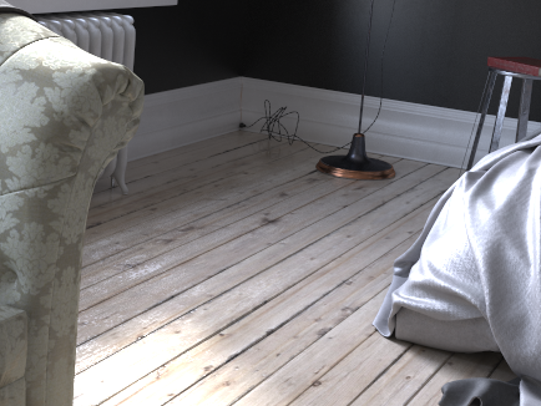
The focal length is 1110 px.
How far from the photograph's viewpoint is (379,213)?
5.15 meters

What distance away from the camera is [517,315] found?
3.20 metres

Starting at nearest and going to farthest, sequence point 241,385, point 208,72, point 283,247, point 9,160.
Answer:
point 9,160 → point 241,385 → point 283,247 → point 208,72

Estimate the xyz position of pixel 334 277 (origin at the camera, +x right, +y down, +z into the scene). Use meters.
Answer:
(0.24, 0.28, 4.19)

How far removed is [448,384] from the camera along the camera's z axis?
3149 mm

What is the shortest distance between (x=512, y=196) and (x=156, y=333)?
119cm

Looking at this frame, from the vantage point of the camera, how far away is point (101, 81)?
2.51 m

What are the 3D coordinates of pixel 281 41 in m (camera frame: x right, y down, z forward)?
(0.06, -0.98, 6.64)

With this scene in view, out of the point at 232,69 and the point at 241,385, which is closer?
the point at 241,385

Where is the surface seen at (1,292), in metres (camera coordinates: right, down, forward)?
(-0.60, 0.20, 2.51)

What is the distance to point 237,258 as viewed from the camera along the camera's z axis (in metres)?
4.32

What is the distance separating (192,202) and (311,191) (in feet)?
2.22

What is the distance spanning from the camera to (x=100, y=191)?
515cm

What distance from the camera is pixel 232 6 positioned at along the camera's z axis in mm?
6540

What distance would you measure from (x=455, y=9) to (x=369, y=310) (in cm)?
279

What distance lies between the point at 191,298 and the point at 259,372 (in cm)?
64

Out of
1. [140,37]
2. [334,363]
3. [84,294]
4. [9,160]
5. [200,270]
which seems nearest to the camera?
[9,160]

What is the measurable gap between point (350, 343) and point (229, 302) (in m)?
0.50

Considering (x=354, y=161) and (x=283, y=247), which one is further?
(x=354, y=161)

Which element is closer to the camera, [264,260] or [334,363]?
[334,363]

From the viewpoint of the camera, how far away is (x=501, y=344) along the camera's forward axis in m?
3.19

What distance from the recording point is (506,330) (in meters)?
3.19

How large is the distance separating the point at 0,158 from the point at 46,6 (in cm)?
216
